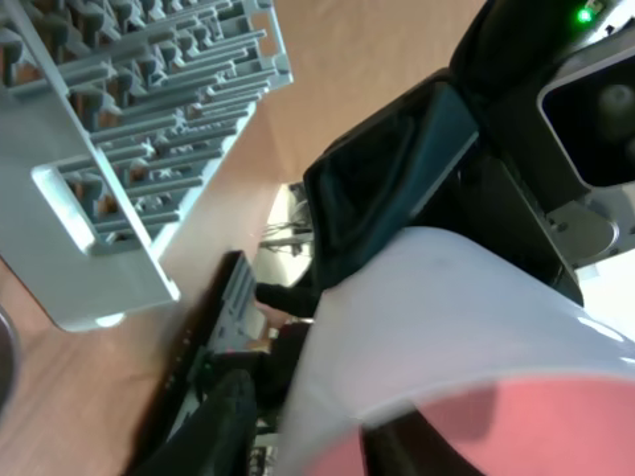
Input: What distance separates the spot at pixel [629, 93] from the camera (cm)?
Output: 13.1 cm or so.
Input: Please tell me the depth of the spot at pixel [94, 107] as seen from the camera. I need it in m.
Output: 0.341 m from the camera.
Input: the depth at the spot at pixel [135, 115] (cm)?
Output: The depth is 38.4 cm.
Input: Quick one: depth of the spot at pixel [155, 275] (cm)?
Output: Estimated at 26.8 cm.
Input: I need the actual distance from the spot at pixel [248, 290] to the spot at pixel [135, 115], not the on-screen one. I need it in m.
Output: The distance is about 0.296 m.
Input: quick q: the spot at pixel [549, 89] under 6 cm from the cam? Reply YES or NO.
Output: NO
